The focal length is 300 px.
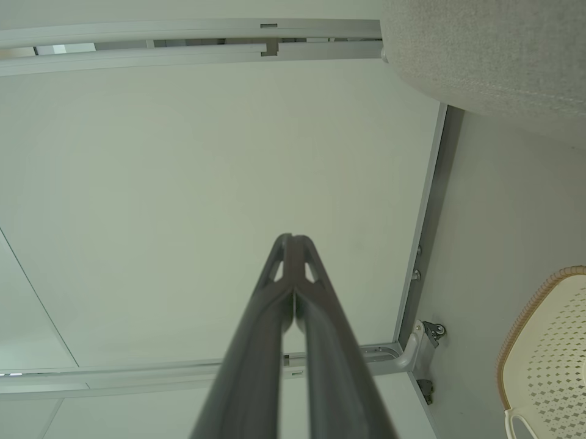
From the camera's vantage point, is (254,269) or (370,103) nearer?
(370,103)

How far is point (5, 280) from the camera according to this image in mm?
846

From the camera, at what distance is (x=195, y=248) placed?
85.8cm

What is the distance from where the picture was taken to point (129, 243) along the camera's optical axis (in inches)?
32.62

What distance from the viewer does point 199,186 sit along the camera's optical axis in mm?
774

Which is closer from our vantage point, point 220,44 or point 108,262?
point 220,44

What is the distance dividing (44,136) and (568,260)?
111.1cm

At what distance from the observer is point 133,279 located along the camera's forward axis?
2.904ft

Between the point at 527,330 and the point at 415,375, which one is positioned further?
the point at 415,375

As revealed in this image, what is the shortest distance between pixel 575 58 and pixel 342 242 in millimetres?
759

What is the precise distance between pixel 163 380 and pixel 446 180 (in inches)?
43.78

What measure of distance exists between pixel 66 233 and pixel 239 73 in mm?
641

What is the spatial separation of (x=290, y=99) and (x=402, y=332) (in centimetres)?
94.1

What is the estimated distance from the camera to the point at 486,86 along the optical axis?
0.778 ft

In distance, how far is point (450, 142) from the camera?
0.826m

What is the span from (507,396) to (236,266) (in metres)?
0.683

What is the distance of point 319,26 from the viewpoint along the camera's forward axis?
633 mm

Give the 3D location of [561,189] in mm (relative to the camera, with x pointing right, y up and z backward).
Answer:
(465, 52, -517)

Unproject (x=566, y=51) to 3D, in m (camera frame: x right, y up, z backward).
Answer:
(0.148, 0.091, -0.158)

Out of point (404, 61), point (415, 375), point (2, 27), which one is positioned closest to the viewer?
point (404, 61)

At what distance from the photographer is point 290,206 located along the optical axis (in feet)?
2.711

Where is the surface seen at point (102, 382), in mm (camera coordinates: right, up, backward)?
(-660, -568, -995)

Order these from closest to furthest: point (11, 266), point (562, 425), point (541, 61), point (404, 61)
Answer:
point (541, 61) → point (404, 61) → point (562, 425) → point (11, 266)
